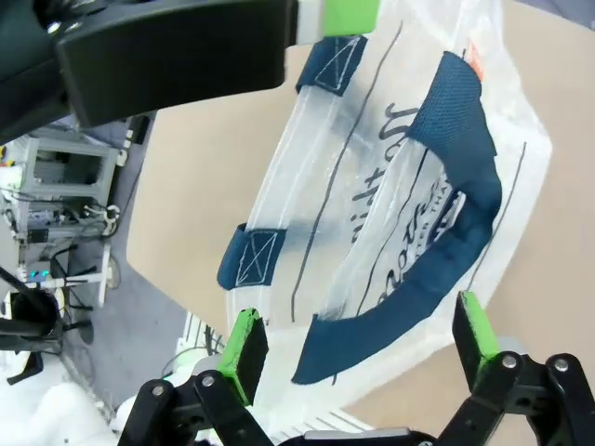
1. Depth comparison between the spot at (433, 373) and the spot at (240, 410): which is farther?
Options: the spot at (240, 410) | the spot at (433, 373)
the spot at (433, 373)
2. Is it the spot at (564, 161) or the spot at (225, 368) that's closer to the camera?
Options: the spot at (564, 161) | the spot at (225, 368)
the spot at (225, 368)
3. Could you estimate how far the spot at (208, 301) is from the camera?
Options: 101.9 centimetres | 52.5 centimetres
52.5 centimetres
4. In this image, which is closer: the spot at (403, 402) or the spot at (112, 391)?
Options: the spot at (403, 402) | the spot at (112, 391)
the spot at (403, 402)
